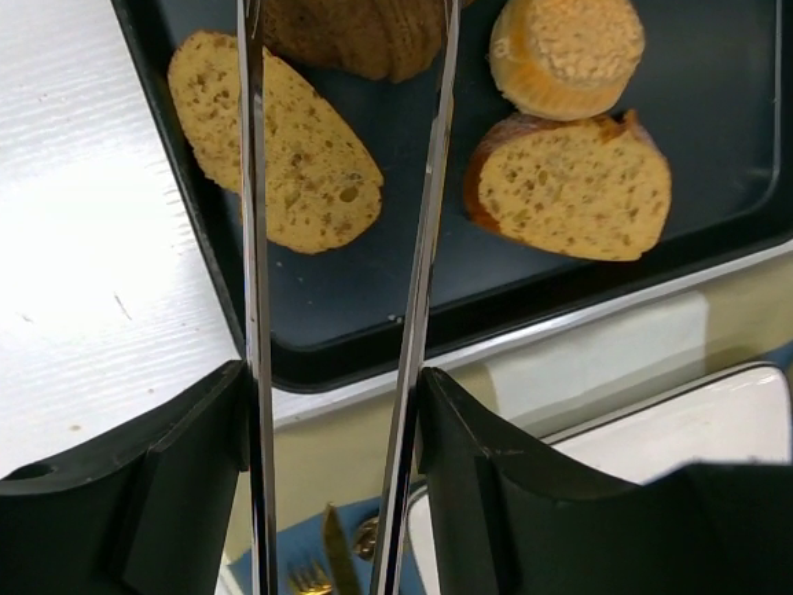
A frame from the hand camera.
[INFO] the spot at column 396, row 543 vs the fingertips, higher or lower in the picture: Lower.
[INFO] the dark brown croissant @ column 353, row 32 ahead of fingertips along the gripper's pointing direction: 5.6 inches.
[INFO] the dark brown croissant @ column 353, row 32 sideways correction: Right: 0.2 inches.
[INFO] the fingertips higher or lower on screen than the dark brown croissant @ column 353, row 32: Lower.
